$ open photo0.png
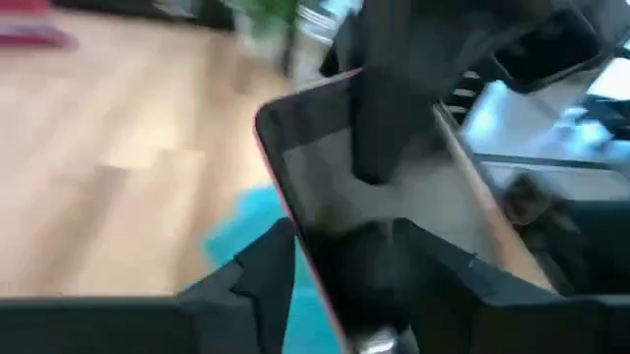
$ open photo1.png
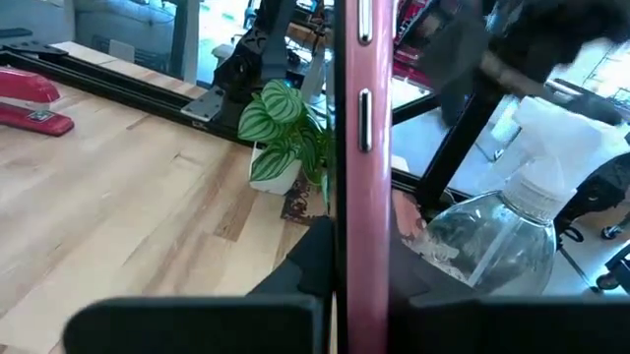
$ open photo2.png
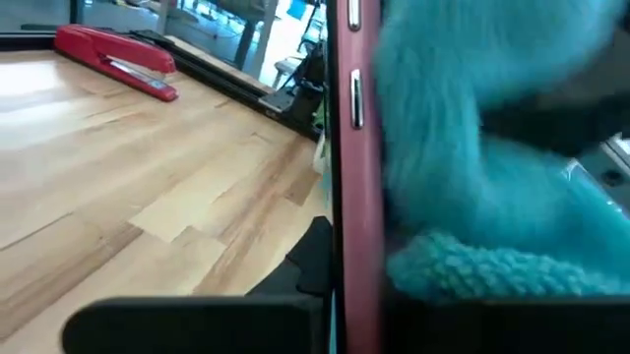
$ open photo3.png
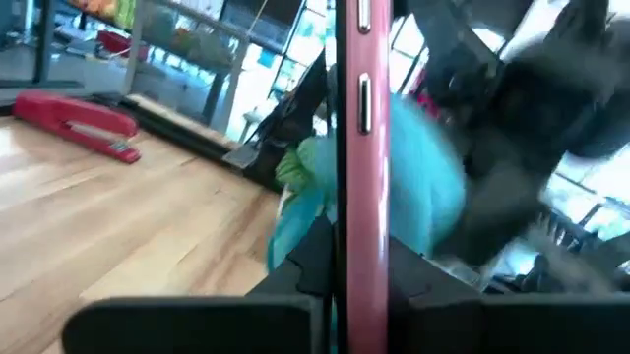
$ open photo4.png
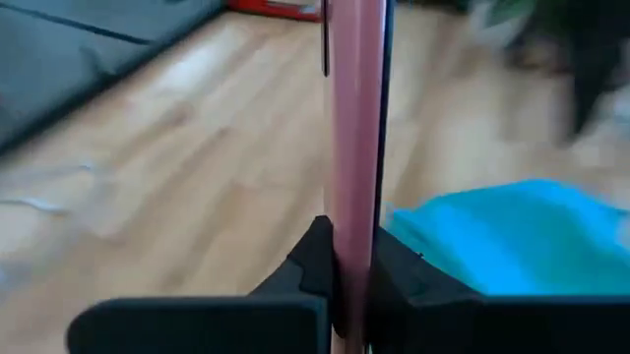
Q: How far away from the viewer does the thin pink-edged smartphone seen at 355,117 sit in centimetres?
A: 7.0cm
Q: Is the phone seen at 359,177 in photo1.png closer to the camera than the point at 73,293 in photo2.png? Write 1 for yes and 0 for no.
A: 1
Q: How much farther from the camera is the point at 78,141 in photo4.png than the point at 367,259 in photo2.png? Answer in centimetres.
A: 29.1cm
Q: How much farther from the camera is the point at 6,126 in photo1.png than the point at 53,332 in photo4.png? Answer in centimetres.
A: 16.0cm
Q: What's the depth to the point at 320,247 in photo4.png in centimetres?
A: 8.0cm
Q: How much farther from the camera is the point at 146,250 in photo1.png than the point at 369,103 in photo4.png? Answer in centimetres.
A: 23.8cm
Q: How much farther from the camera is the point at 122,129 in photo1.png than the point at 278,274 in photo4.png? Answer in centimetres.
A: 39.1cm
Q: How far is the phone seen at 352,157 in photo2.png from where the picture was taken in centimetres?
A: 6.7cm
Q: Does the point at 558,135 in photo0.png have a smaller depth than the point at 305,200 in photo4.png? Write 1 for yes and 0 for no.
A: 0
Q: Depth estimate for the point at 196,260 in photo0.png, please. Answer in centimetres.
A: 23.7cm
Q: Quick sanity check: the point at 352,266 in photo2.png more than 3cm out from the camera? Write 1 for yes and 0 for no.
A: 1
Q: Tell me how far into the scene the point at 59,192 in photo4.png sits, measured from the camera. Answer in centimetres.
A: 30.7cm
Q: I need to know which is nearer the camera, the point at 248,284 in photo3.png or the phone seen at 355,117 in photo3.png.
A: the phone seen at 355,117 in photo3.png
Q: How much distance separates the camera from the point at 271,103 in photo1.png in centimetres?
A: 36.9cm
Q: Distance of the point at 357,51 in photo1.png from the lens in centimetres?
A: 6.1cm
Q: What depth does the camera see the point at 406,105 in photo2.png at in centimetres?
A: 6.7cm
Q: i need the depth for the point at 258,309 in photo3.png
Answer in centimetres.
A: 3.5cm
